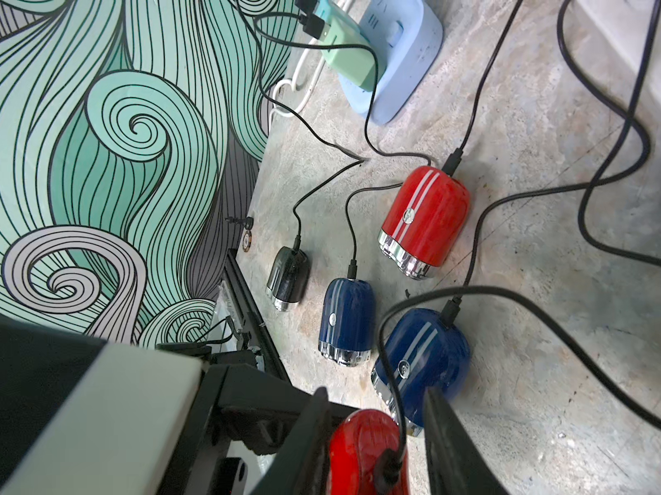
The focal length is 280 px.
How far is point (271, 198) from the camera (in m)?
0.478
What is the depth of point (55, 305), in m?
0.486
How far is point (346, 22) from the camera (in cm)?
23.6
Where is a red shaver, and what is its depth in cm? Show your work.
Pixel: (423, 224)
Edges: (392, 205), (455, 239)
Size in the image = sqrt((455 - 392)**2 + (239 - 205)**2) = 72 px
Real size ~ 4.9 cm
Distance = focal length * real size / size in the image = 280 * 4.9 / 72 = 19.1 cm
